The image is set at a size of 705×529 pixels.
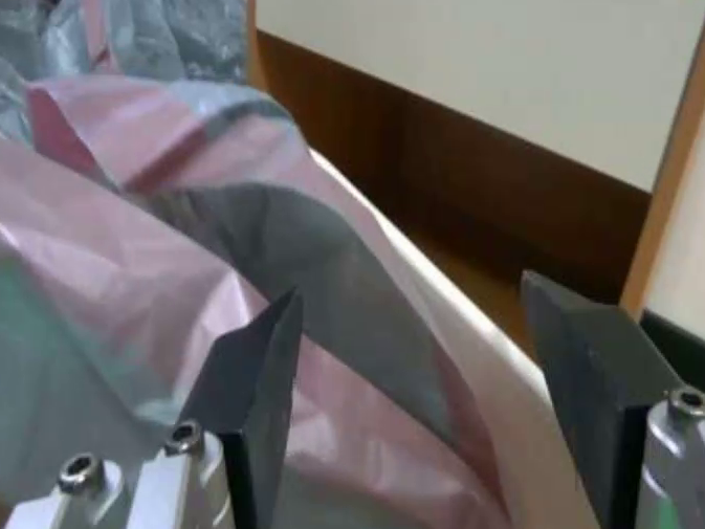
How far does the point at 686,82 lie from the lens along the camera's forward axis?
29.8cm

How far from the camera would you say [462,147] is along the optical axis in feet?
2.434

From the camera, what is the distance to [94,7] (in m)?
0.660

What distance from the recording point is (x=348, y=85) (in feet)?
2.104

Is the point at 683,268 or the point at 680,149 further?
the point at 683,268

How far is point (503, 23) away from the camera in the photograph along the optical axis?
1.161 ft

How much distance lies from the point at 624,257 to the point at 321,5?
18.23 inches

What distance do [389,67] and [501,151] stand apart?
13.16 inches

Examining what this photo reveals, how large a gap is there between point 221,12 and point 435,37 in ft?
2.208

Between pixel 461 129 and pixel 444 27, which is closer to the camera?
pixel 444 27

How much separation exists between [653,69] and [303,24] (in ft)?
0.951

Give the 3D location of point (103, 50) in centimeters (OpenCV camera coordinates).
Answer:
(-30.6, -19.8, 63.9)

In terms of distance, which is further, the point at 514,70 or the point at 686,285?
the point at 686,285

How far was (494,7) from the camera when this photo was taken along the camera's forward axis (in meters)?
0.355

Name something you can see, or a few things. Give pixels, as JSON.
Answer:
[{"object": "bag", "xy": [136, 286]}]

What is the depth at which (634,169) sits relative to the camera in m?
0.331

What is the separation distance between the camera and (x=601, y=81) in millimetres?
326

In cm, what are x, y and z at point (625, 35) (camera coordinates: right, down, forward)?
(17.2, -10.8, 30.9)
